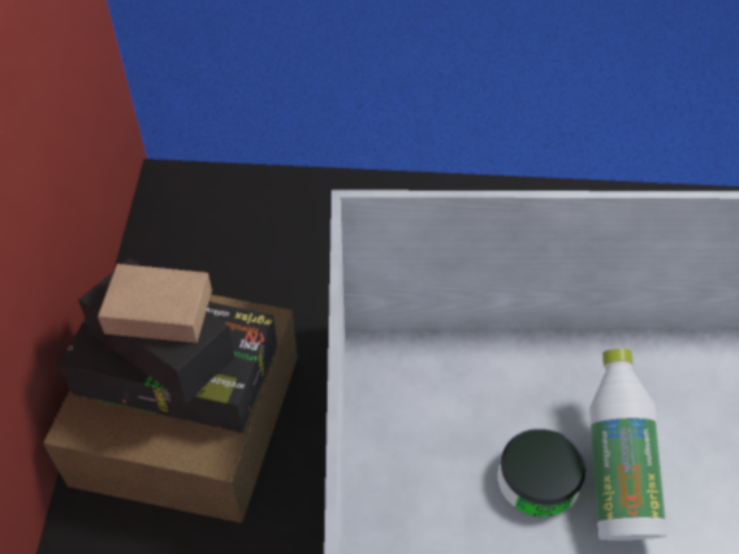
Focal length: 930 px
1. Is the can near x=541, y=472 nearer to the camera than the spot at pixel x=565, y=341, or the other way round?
The can near x=541, y=472.
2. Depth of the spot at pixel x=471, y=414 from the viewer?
98.2 cm.
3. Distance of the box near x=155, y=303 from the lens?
80.0 cm.
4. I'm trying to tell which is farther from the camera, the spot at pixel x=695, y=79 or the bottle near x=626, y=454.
The spot at pixel x=695, y=79.
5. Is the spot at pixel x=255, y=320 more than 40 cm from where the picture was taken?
Yes.
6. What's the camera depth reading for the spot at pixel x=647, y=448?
86.4 cm.
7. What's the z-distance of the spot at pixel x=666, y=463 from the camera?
94.5 cm.
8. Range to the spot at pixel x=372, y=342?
103.9 cm.
